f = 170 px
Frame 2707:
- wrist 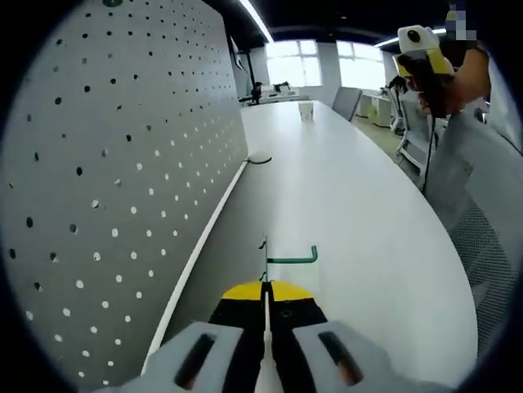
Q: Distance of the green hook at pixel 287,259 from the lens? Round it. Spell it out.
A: seventeen centimetres
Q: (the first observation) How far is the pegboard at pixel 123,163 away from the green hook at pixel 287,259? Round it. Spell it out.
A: eighteen centimetres
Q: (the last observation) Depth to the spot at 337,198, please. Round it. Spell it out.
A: twenty-four centimetres
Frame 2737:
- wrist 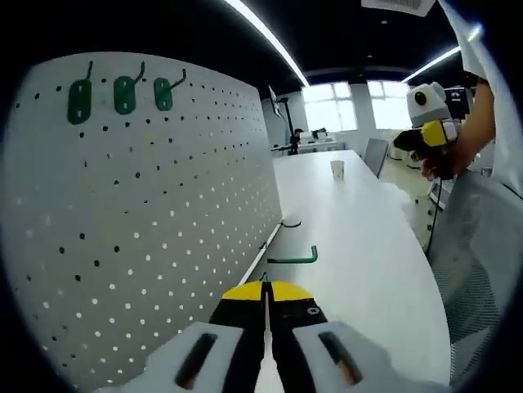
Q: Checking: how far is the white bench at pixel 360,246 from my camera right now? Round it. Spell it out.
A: thirty-one centimetres
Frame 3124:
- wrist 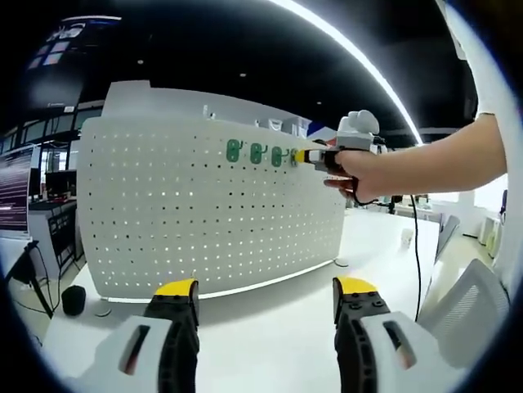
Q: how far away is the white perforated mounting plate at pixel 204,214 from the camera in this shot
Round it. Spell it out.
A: thirty-one centimetres
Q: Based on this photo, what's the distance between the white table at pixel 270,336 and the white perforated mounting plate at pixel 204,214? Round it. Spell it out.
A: twenty-five centimetres
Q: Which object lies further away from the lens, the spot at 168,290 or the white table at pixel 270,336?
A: the white table at pixel 270,336
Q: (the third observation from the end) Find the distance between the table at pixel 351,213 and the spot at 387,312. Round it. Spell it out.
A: fourteen centimetres
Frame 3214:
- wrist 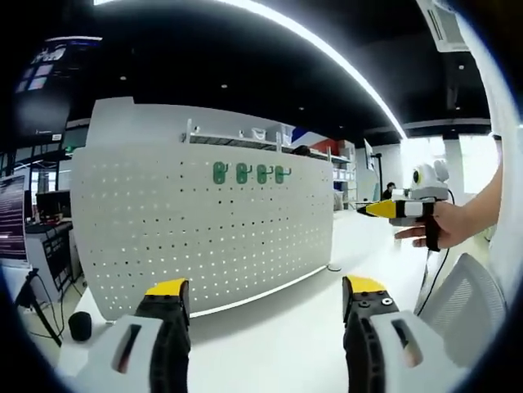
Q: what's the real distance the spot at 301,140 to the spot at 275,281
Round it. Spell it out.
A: four hundred ten centimetres
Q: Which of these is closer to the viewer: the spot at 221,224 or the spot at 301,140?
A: the spot at 221,224
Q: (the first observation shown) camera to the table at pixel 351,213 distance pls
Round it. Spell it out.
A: twenty-one centimetres
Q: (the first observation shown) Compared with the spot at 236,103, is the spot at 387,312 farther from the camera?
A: no
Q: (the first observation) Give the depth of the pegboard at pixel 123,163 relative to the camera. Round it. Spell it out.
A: ten centimetres
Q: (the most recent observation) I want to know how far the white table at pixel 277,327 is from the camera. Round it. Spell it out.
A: twenty-eight centimetres
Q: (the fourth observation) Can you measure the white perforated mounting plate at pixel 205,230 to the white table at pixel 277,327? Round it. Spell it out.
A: twenty-five centimetres
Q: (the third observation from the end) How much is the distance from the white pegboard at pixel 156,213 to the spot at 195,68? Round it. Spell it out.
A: twenty-one centimetres
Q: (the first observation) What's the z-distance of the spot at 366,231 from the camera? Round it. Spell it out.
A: eighteen centimetres
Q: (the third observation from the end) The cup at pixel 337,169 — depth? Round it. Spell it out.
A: seventy-six centimetres
